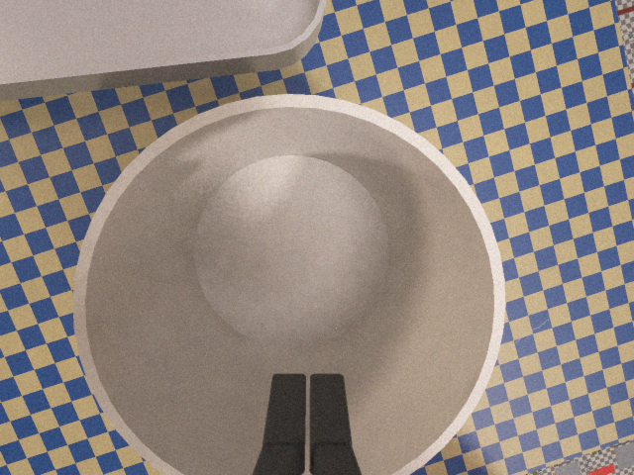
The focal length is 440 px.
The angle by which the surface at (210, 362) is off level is 84 deg.
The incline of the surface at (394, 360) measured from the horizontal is 85 deg.
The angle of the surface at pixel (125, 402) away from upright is 1 deg.
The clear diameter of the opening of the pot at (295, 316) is 12.3 cm.
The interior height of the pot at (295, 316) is 10.7 cm.
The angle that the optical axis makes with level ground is 81 deg.
